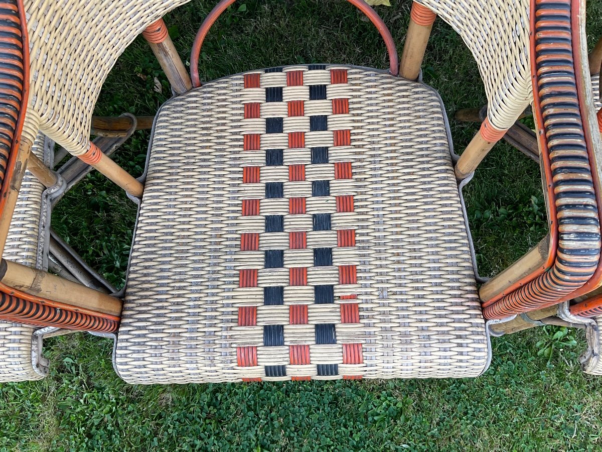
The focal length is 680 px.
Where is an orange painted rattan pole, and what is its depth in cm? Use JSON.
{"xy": [112, 171], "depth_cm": 94.3}
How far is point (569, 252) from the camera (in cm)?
68.4
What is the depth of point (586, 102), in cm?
69.9
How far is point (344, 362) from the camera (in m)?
0.916
